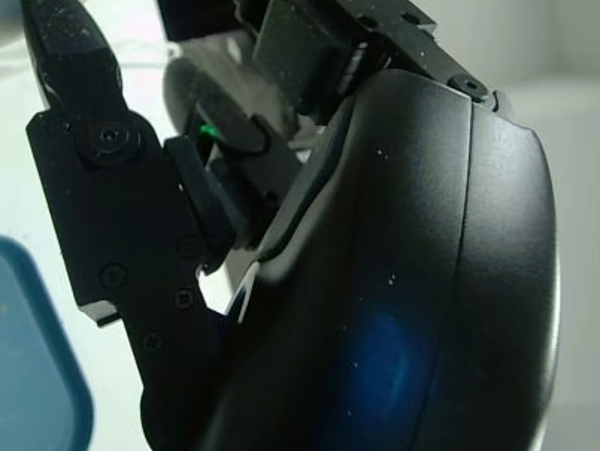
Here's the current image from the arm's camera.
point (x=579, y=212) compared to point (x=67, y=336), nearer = point (x=67, y=336)
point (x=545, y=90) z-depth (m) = 2.970
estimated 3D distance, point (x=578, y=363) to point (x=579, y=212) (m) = 1.004
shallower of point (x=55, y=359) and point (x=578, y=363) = point (x=55, y=359)
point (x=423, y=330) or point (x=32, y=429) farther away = point (x=32, y=429)
